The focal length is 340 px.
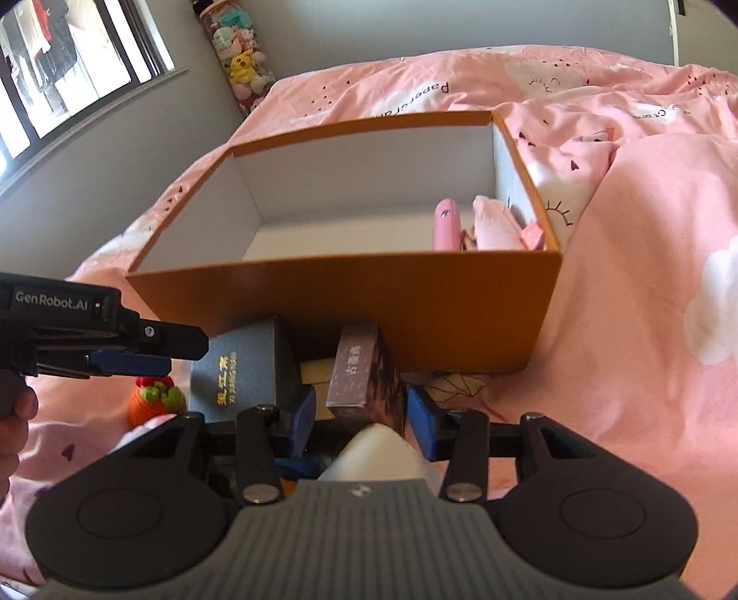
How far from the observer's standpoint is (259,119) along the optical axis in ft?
2.826

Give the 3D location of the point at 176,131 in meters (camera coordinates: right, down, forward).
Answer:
(-0.973, -0.930, 1.427)

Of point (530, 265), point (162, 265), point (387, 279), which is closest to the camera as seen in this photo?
point (530, 265)

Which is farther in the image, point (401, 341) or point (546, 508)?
point (401, 341)

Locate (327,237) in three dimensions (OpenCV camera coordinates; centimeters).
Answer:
(-4.0, -8.2, 37.6)

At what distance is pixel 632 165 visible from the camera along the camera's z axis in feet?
0.825

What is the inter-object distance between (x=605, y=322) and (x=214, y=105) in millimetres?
2115

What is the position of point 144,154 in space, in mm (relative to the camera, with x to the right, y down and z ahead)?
(-1055, -750, 1290)

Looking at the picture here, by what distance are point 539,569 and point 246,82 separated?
2193 millimetres

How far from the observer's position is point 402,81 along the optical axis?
0.576 m

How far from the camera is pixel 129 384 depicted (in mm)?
263

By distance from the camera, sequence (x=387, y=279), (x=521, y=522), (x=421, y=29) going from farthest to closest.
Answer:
(x=421, y=29), (x=387, y=279), (x=521, y=522)

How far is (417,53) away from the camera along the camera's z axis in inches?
56.62

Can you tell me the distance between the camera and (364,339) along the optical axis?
7.88 inches

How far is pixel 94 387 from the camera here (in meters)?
0.230

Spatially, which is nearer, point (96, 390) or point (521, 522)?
point (521, 522)

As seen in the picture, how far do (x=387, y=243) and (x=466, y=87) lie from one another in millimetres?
403

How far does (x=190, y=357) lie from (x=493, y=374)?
0.203 m

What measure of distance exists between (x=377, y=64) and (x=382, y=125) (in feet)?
2.648

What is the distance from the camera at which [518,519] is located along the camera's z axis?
4.7cm

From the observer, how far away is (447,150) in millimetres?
315

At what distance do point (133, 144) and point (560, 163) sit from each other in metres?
1.706

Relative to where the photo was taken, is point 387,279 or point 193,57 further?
point 193,57
